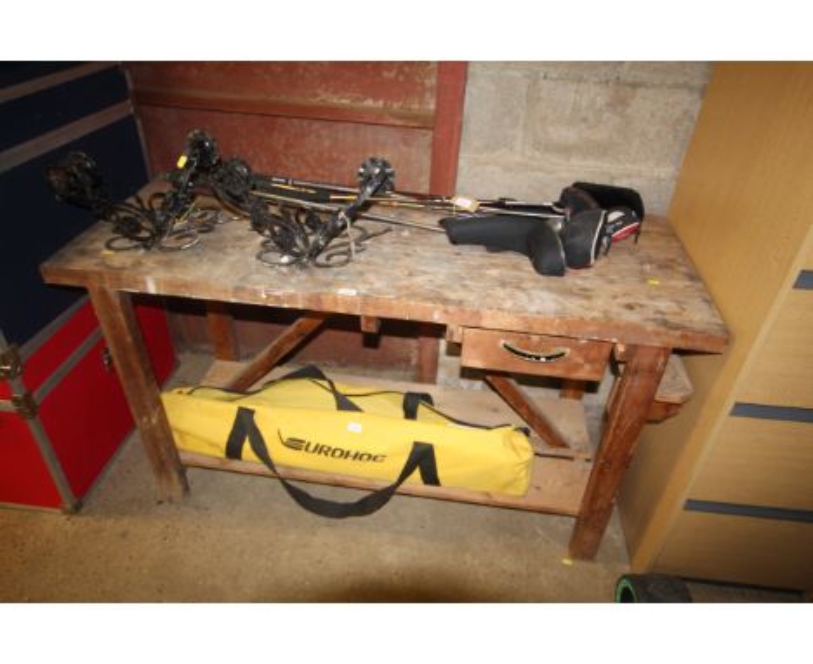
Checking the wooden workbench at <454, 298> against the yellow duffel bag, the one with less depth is the wooden workbench.
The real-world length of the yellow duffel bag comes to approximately 0.83 meters.
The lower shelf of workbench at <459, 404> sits 1.65 meters from the camera.
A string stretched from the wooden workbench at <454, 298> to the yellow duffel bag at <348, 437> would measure 0.44 meters.
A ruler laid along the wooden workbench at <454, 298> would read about 1.31 meters.
